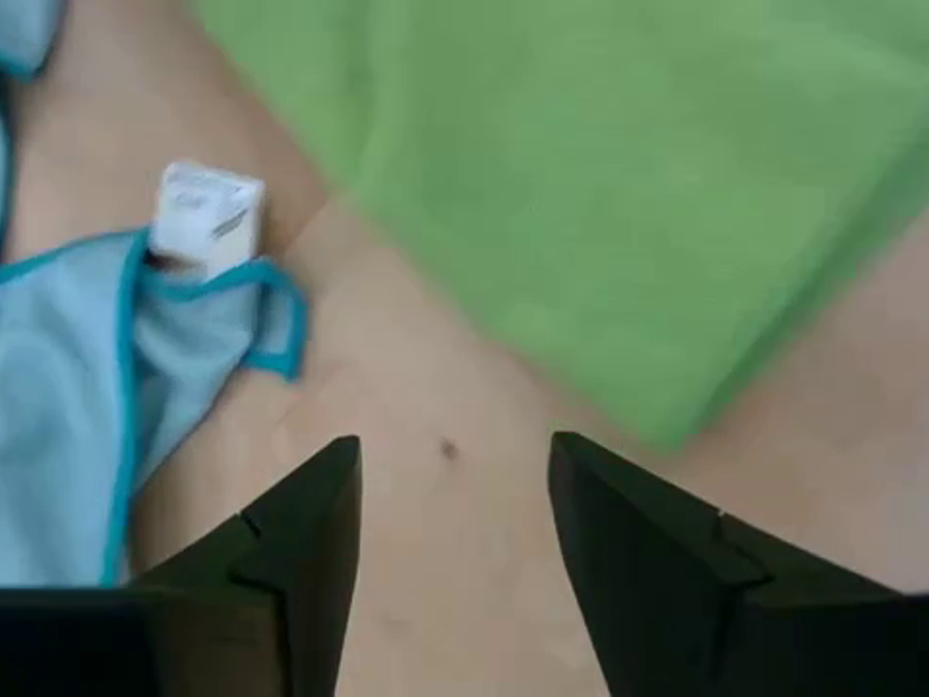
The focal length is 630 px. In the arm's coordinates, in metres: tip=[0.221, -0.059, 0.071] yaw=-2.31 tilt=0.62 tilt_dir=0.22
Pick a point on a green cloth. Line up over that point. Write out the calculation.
Green cloth: at (637, 163)
Spot straight below the gripper: (573, 411)
Offset right in the image ≈ 0.017 m
Offset up in the image ≈ 0.069 m
Image right, in the arm's axes = (cos(yaw), sin(yaw)) = (cos(-2.31), sin(-2.31)) = (-0.674, -0.739)
Image up, in the arm's axes = (-sin(yaw), cos(yaw)) = (0.739, -0.674)
Move = offset right × image right + offset up × image up = 0.017 × (-0.674, -0.739) + 0.069 × (0.739, -0.674) = (0.040, -0.059) m
Target = tip + move = (0.221, -0.059) + (0.040, -0.059) = (0.261, -0.118) m
Distance to move = √(0.040² + (-0.059)²) = 0.071 m
Lined up before the move (within 0.02 m)? 0.071 ≥ 0.02, so no
